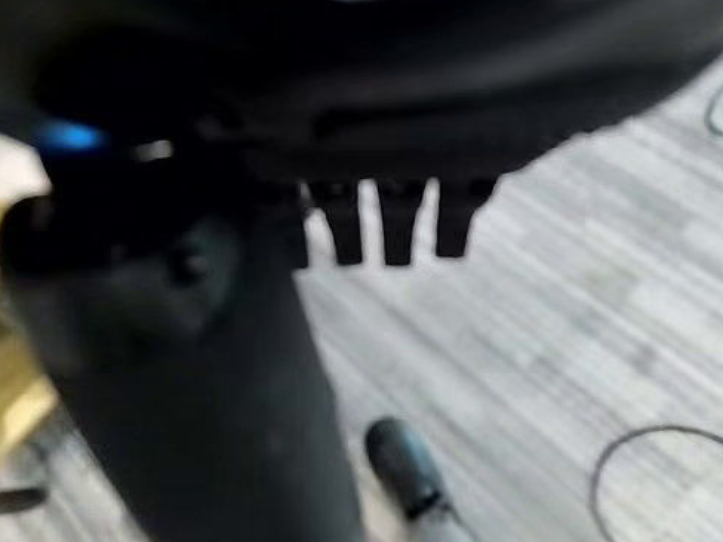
Depth order question: does the spot at (285, 157) come after the spot at (402, 256) going away from the camera?
=> no
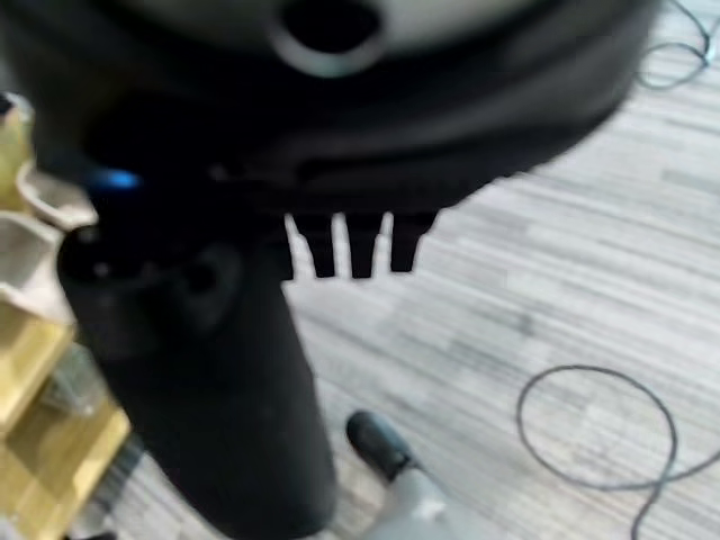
Depth order question: does the spot at (180, 465) come after the spot at (522, 343) going away from the camera?
=> no
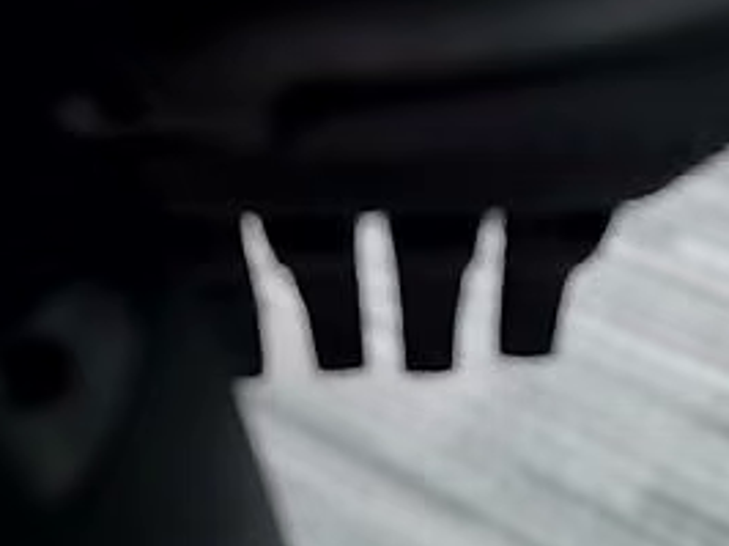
Depth order question: does the spot at (500, 399) come after the spot at (689, 15) going away from the camera?
=> yes
